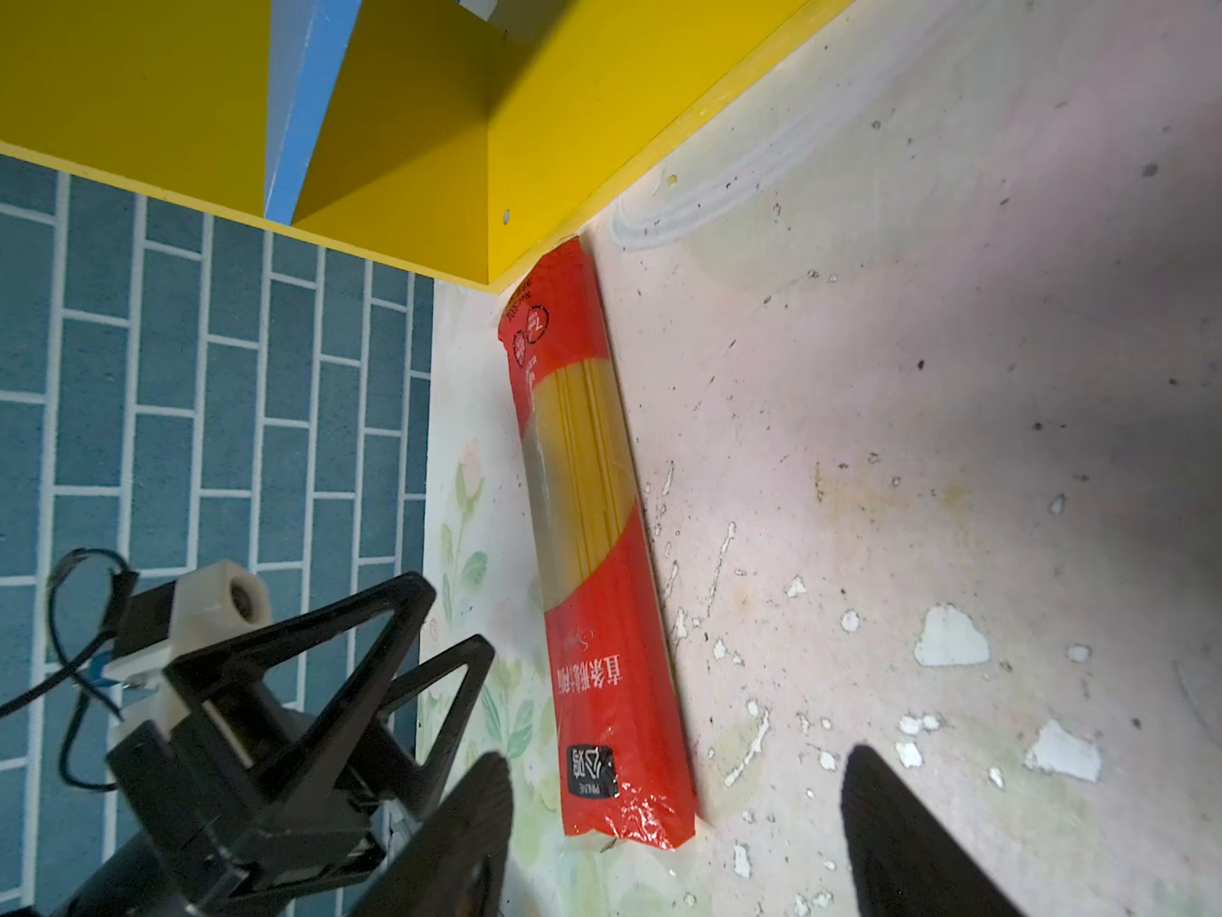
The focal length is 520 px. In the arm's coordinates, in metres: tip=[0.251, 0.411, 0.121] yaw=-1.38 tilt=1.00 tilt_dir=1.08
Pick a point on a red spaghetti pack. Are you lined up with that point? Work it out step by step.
Red spaghetti pack: pixel (596, 555)
Going straight down, the gripper lands at: (922, 672)
Error right in the image ≈ -0.137 m
Error up in the image ≈ 0.030 m
Image right, in the arm's axes = (cos(yaw), sin(yaw)) = (cos(-1.38), sin(-1.38)) = (0.190, -0.982)
Image up, in the arm's axes = (-sin(yaw), cos(yaw)) = (0.982, 0.190)
Move = error right · image right + error up · image up = -0.137 · (0.190, -0.982) + 0.030 · (0.982, 0.190) = (0.003, 0.140) m
Goal = tip + move = (0.251, 0.411) + (0.003, 0.140) = (0.254, 0.551) m
Distance to move = √(0.003² + 0.140²) = 0.140 m
Lined up (within 0.02 m)? 0.140 ≥ 0.02, so no
